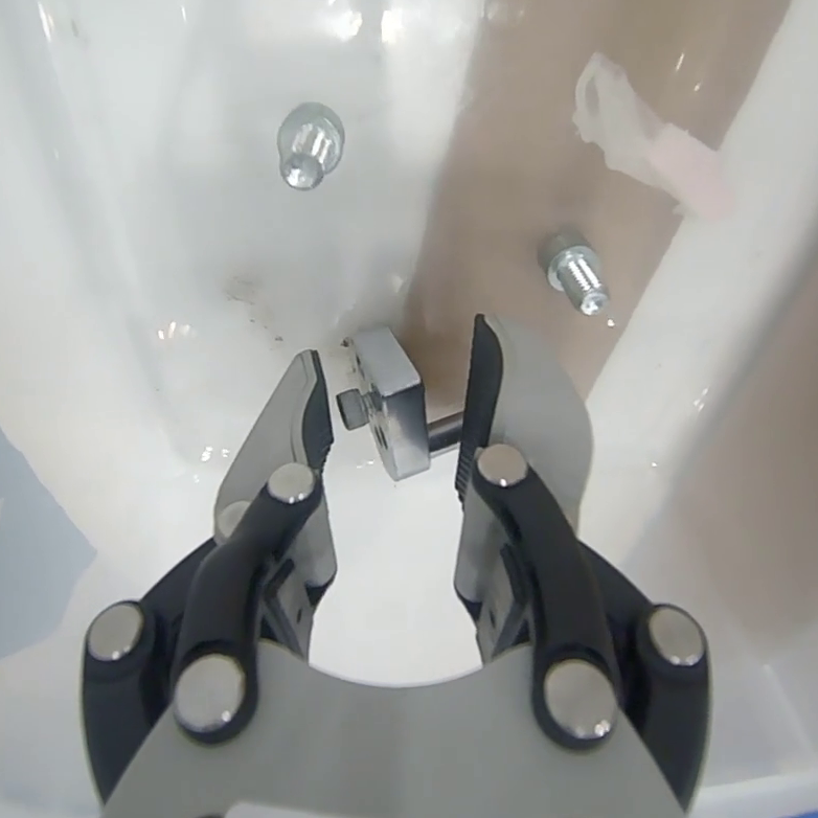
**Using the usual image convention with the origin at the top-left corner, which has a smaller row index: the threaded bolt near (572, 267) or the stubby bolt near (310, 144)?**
The stubby bolt.

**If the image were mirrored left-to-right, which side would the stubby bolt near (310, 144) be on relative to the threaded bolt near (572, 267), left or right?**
Right.

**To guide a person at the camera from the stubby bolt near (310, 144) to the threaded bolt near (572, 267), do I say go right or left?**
Right.

